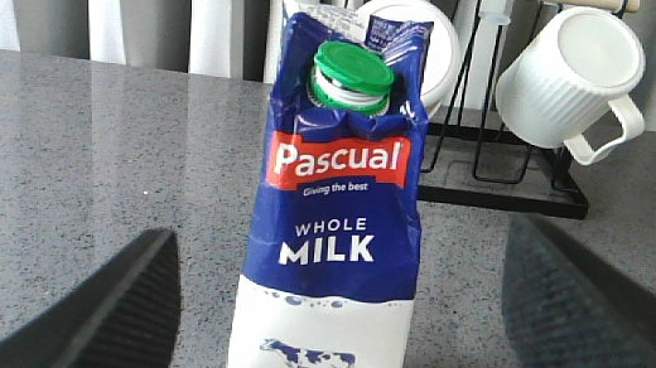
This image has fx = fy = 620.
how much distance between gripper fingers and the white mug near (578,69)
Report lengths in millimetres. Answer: approx 365 millimeters
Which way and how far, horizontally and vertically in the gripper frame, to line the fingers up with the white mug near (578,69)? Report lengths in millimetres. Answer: right by 162 millimeters, then down by 57 millimeters
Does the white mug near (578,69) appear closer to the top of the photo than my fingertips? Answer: yes
